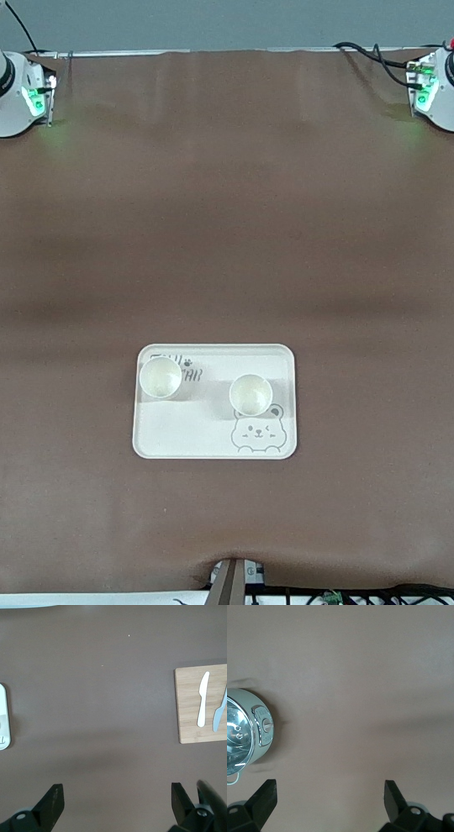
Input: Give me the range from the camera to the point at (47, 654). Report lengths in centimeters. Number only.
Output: 60.4
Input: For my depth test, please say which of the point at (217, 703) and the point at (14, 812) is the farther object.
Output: point at (14, 812)
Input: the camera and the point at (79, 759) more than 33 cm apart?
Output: yes
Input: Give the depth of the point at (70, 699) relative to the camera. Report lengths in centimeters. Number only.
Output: 60.3
